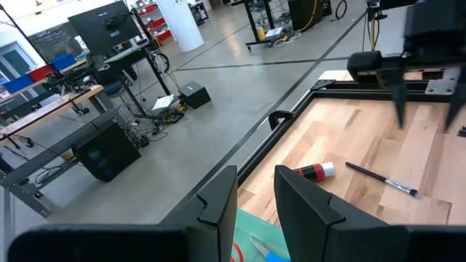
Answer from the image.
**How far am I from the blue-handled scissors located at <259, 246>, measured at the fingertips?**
34.3 centimeters

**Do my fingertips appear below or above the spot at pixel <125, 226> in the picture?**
above

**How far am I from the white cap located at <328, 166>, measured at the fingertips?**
39.8 centimeters

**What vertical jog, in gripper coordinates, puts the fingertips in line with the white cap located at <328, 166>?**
down: 16.5 centimeters

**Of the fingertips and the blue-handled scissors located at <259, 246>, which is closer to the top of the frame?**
the fingertips

